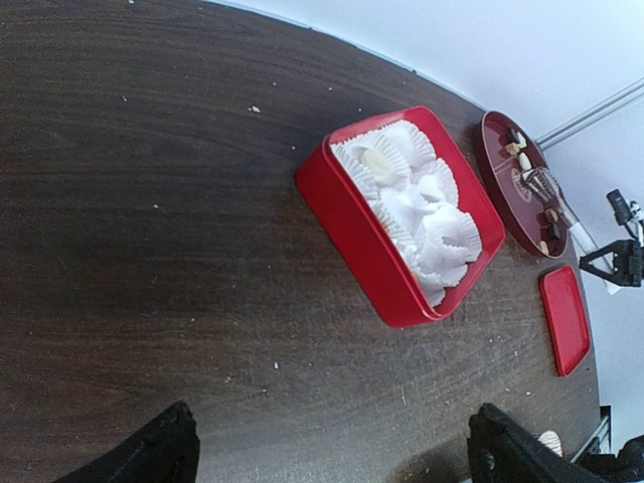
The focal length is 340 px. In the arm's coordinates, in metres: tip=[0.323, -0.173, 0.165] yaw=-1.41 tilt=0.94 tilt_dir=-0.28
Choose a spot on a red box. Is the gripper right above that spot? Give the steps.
Red box: at (327, 188)
Where the gripper would land: (223, 399)
Gap right in the image ≈ 0.061 m
Gap up in the image ≈ 0.168 m
Image right, in the arm's axes = (cos(yaw), sin(yaw)) = (cos(-1.41), sin(-1.41)) = (0.160, -0.987)
Image up, in the arm's axes = (-sin(yaw), cos(yaw)) = (0.987, 0.160)
Move = gap right × image right + gap up × image up = 0.061 × (0.160, -0.987) + 0.168 × (0.987, 0.160) = (0.176, -0.033) m
Target = tip + move = (0.323, -0.173) + (0.176, -0.033) = (0.499, -0.206) m
Distance to move = √(0.176² + (-0.033)²) = 0.179 m
Lined up (within 0.02 m)? 0.179 ≥ 0.02, so no
